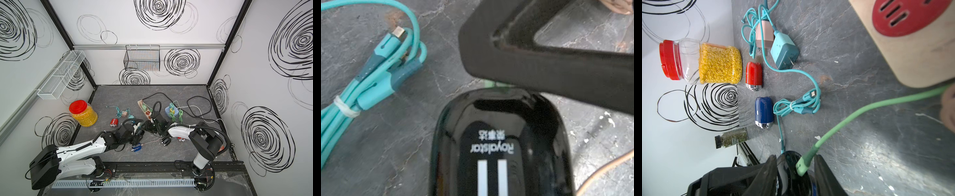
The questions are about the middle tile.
Query: Say the depth of the point at x=428, y=27. (in centimetres)
Result: 17.1
Query: Is it the shaver @ x=502, y=155 or the point at x=355, y=180 that's farther from the camera?
Result: point at x=355, y=180
Query: What's the as-the-crow-flies distance from the shaver @ x=502, y=155 to the point at x=355, y=180 in centimetres?
Result: 11.4
Query: depth from camera for the point at x=481, y=11
(in centimetres)
Result: 7.1
Query: Ranking the point at x=545, y=138 and the point at x=454, y=23 by distance from the camera, which comes out farther?
Result: point at x=454, y=23
Query: What distance is the point at x=348, y=73 from the camera at in centimetres?
Result: 16.1
Query: Given 5 cm, is the point at x=478, y=162 nearer the camera than that? Reply YES or NO.
Result: NO.
